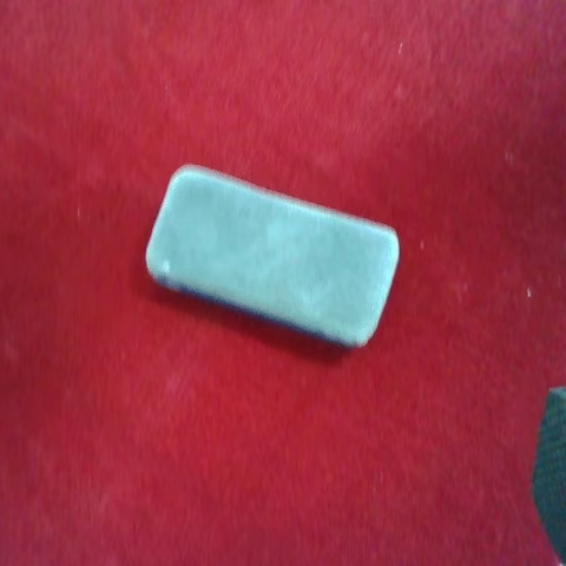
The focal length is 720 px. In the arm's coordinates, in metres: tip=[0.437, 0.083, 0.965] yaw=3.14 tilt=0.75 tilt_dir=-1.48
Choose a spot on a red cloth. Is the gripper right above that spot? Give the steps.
Red cloth: pixel (129, 423)
Spot straight below the gripper: (273, 505)
Gap right in the image ~ -0.066 m
Gap up in the image ~ 0.039 m
Image right, in the arm's axes = (cos(yaw), sin(yaw)) = (cos(3.14), sin(3.14)) = (-1.000, 0.002)
Image up, in the arm's axes = (-sin(yaw), cos(yaw)) = (-0.002, -1.000)
Move = gap right * image right + gap up * image up = -0.066 * (-1.000, 0.002) + 0.039 * (-0.002, -1.000) = (0.066, -0.039) m
Goal = tip + move = (0.437, 0.083) + (0.066, -0.039) = (0.503, 0.044) m
Length of the move = sqrt(0.066**2 + (-0.039)**2) = 0.077 m
Lined up (within 0.02 m)? 0.077 >= 0.02, so no
